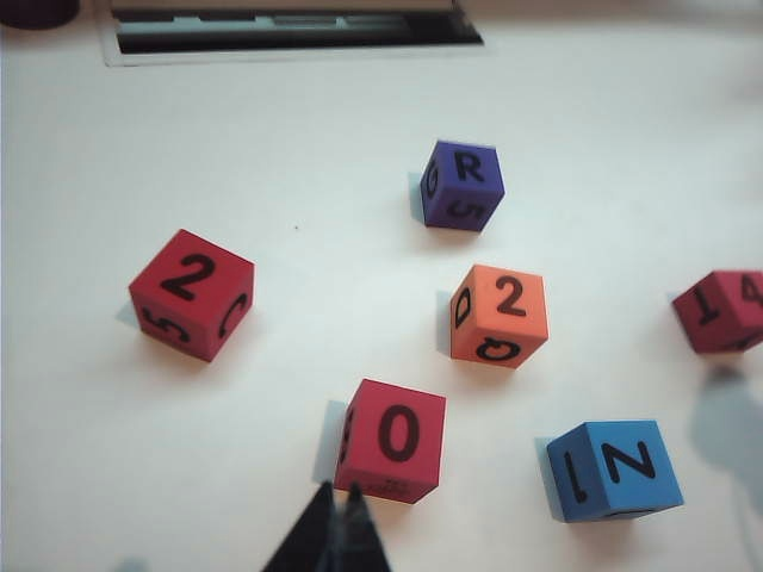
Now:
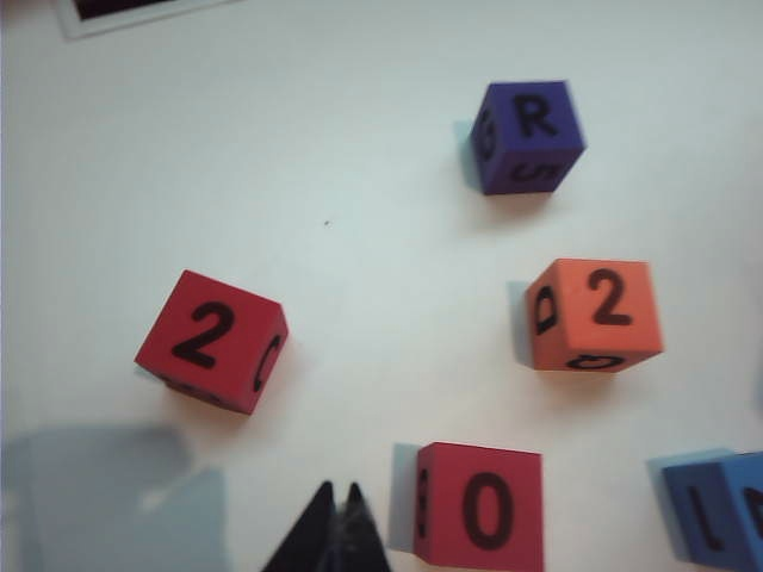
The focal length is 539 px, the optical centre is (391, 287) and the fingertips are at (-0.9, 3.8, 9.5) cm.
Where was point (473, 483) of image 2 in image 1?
[389, 411]
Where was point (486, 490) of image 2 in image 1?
[399, 418]
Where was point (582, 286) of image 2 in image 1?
[491, 285]
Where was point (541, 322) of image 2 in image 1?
[459, 317]
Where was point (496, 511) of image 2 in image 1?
[405, 434]
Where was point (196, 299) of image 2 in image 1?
[186, 250]
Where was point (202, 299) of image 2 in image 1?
[191, 251]
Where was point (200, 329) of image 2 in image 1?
[186, 272]
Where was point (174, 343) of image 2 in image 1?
[163, 279]
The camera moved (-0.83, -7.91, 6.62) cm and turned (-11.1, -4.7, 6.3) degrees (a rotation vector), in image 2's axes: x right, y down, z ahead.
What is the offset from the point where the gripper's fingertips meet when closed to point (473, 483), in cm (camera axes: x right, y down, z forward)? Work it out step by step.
In image 1: (389, 411)
Lens distortion: small
Corrected for the turn = (389, 411) rotated by (11.1, 4.7, -6.3) degrees = (441, 302)
Parallax in y = 302 - 483 = -181 px
Pixels from centre = 302 - 287 = 15 px
Depth = (focal length · move down - pixels from centre · move ahead) / parallax = (539 · (-7.91) - 15 · 6.62) / (-181) = (-4263.49 - 99.3) / (-181) = -4362.79 / (-181) = 24.1 cm
Right of the camera = (x - centre x) · depth / focal length = (473 - 391) · 24.1 / 539 = 3.7 cm
Down from the camera = (y - centre y) · depth / focal length = (483 - 287) · 24.1 / 539 = 8.8 cm
Offset = (right, down, depth) - fingertips = (3.7, 8.8, 24.1) - (-0.9, 3.8, 9.5) = (4.6, 5.0, 14.6) cm
If I closed now, would that point be between the fingertips? no
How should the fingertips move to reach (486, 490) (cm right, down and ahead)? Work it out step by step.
In image 1: (399, 418)
Lens distortion: small
Corrected for the turn = (399, 418) rotated by (11.1, 4.7, -6.3) degrees = (451, 308)
Parallax in y = 308 - 490 = -182 px
Pixels from centre = 308 - 287 = 21 px
Depth = (focal length · move down - pixels from centre · move ahead) / parallax = (539 · (-7.91) - 21 · 6.62) / (-182) = (-4263.49 - 139.02) / (-182) = -4402.51 / (-182) = 24.2 cm
Right of the camera = (x - centre x) · depth / focal length = (486 - 391) · 24.2 / 539 = 4.3 cm
Down from the camera = (y - centre y) · depth / focal length = (490 - 287) · 24.2 / 539 = 9.1 cm
Offset = (right, down, depth) - fingertips = (4.3, 9.1, 24.2) - (-0.9, 3.8, 9.5) = (5.2, 5.3, 14.7) cm
If I closed now, would that point be between the fingertips? no
